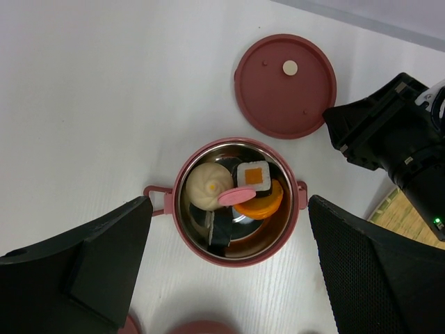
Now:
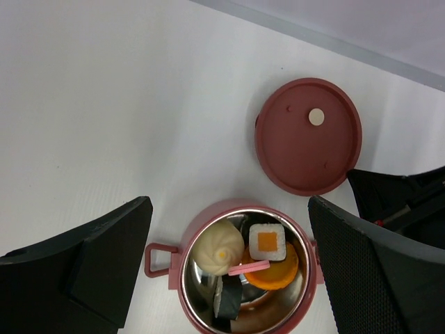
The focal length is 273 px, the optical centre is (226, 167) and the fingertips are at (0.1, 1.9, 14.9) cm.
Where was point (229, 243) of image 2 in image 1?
[218, 177]
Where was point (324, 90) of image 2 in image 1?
[295, 44]
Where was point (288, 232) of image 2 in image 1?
[273, 166]
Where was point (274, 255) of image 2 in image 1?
[260, 186]
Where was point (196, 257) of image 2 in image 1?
[189, 192]
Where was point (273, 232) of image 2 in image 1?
[259, 168]
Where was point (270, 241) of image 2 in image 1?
[256, 175]
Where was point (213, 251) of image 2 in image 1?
[203, 184]
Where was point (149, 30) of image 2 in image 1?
out of view
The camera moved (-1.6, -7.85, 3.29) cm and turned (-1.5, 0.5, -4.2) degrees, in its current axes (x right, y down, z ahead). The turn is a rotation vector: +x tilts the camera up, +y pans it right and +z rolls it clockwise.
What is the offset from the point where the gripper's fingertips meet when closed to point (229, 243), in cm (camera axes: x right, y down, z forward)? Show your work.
In image 1: (218, 177)
Lens distortion: small
With the camera's turn undone = (218, 177) rotated by (1.5, -0.5, 4.2) degrees = (215, 169)
Parallax in y = 169 - 243 = -74 px
Pixels from centre = 169 - 167 = 2 px
Depth = (focal length * move down - pixels from centre * move ahead) / parallax = (273 * (-7.85) - 2 * 3.29) / (-74) = (-2143.05 - 6.58) / (-74) = -2149.63 / (-74) = 29.0 cm
Right of the camera = (x - centre x) * depth / focal length = (229 - 226) * 29.0 / 273 = 0.3 cm
Down from the camera = (y - centre y) * depth / focal length = (243 - 167) * 29.0 / 273 = 8.1 cm
Offset = (right, down, depth) - fingertips = (0.3, 8.1, 29.0) - (0.1, 1.9, 14.9) = (0.2, 6.2, 14.1) cm
Would closing now pinch that exact spot? no
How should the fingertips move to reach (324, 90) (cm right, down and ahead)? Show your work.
In image 1: (295, 44)
Lens distortion: small
With the camera's turn undone = (295, 44) rotated by (1.5, -0.5, 4.2) degrees = (302, 41)
Parallax in y = 41 - 90 = -49 px
Pixels from centre = 41 - 167 = -126 px
Depth = (focal length * move down - pixels from centre * move ahead) / parallax = (273 * (-7.85) - (-126) * 3.29) / (-49) = (-2143.05 - (-414.54)) / (-49) = -1728.51 / (-49) = 35.3 cm
Right of the camera = (x - centre x) * depth / focal length = (324 - 226) * 35.3 / 273 = 12.7 cm
Down from the camera = (y - centre y) * depth / focal length = (90 - 167) * 35.3 / 273 = -10.0 cm
Offset = (right, down, depth) - fingertips = (12.7, -10.0, 35.3) - (0.1, 1.9, 14.9) = (12.6, -11.9, 20.4) cm
Would closing now pinch that exact spot? no
